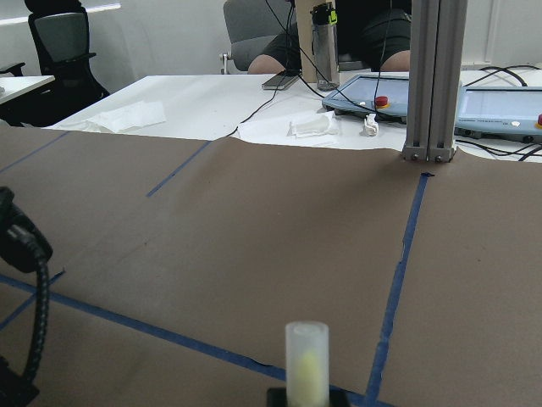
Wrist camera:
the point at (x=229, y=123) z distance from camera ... 108.7 cm
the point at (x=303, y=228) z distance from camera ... 50.0 cm
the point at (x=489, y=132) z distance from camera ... 78.5 cm
